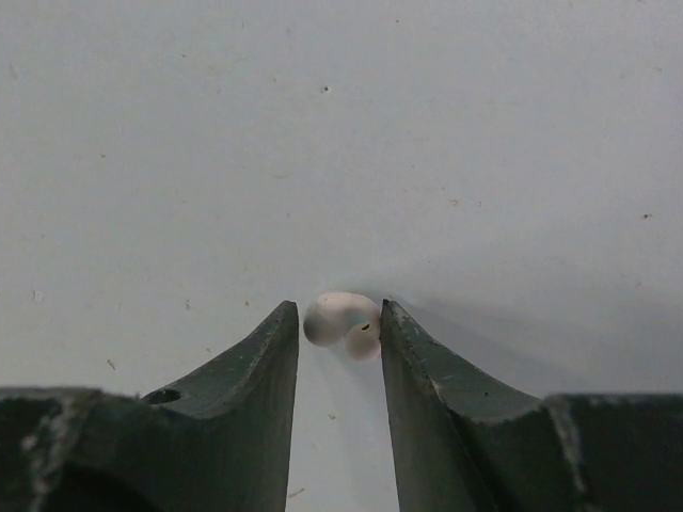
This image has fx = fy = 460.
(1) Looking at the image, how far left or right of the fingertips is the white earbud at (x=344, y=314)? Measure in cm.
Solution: 0.2 right
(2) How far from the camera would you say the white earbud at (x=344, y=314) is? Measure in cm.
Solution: 15.5
